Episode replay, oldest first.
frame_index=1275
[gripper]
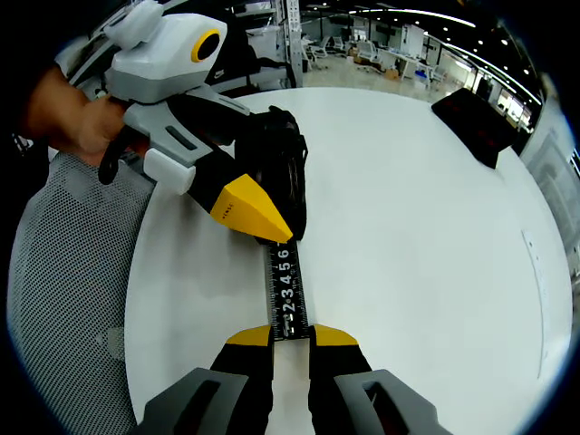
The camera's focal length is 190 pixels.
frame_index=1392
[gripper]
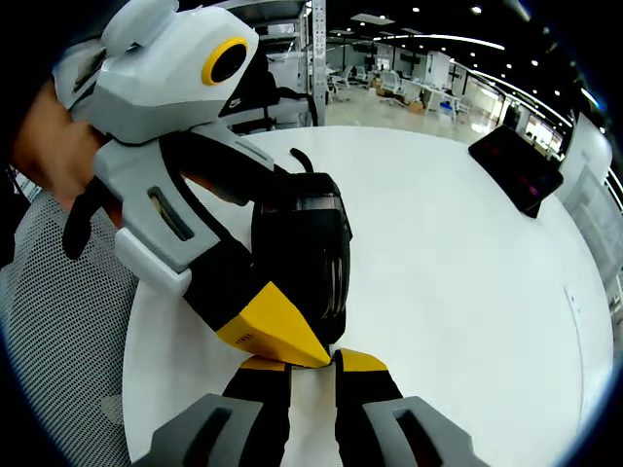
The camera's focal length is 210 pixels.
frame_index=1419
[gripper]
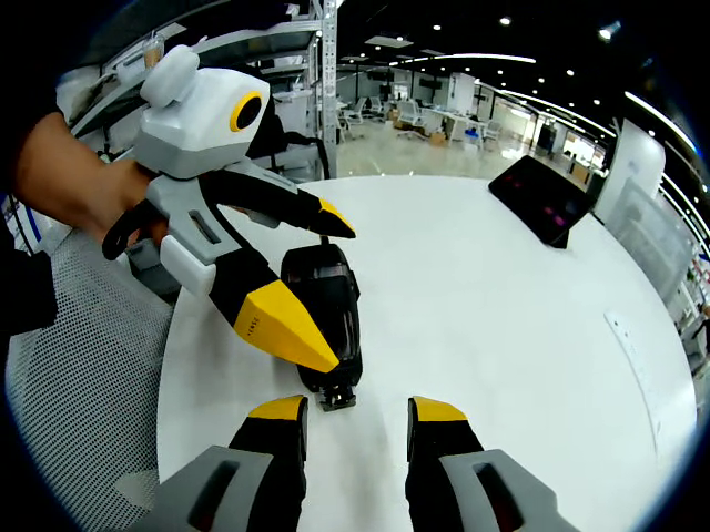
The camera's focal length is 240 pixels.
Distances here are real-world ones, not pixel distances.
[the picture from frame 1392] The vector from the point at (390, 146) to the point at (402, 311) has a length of 29.2cm.
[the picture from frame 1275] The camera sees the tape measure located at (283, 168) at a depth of 11.9cm.
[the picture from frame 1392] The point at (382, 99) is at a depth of 326.4cm.
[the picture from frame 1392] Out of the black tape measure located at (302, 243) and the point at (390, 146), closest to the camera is the black tape measure located at (302, 243).
